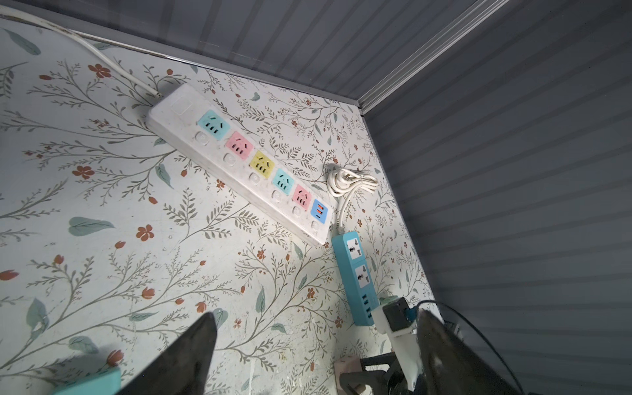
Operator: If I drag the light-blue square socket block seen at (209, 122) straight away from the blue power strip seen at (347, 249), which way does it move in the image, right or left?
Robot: left
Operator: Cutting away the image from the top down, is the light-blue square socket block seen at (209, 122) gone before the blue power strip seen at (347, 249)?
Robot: yes
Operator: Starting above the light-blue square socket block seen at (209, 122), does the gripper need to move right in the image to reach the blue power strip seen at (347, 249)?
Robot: yes
